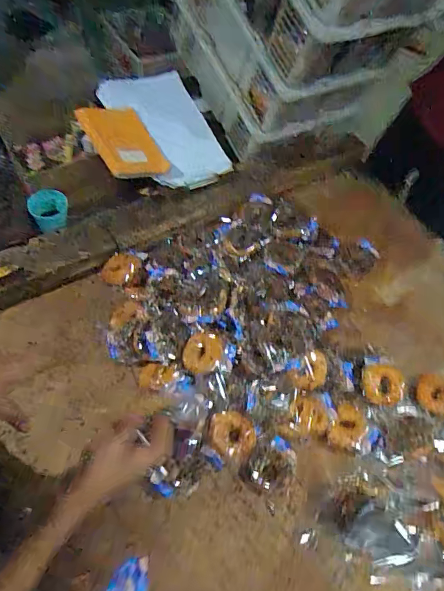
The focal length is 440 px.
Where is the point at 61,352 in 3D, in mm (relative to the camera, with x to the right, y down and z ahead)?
(-336, 119, 924)

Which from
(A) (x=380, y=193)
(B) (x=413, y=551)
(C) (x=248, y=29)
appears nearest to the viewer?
(B) (x=413, y=551)

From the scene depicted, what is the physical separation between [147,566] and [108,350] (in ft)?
1.297

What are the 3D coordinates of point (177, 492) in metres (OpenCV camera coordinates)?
(-0.079, 0.353, 0.792)

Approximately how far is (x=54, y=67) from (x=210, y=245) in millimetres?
659

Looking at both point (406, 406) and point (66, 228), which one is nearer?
point (406, 406)

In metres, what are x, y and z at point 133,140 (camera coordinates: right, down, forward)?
(-0.211, -0.371, 1.055)

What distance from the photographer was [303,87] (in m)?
0.997

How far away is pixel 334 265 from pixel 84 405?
653mm

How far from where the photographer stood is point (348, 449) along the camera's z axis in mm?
845

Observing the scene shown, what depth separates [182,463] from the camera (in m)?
0.810

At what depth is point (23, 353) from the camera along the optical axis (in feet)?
3.004

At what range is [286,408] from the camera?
848mm

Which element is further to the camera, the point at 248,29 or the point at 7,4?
the point at 7,4

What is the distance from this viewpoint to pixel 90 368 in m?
0.903

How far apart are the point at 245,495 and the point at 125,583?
0.241 meters

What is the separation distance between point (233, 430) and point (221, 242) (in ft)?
1.451

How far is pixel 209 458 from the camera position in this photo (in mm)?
823

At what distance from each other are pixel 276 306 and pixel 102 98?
724 millimetres

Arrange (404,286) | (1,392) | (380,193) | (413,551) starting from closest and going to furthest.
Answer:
(413,551), (1,392), (404,286), (380,193)

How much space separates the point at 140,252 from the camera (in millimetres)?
994

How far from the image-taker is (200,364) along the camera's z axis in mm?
863
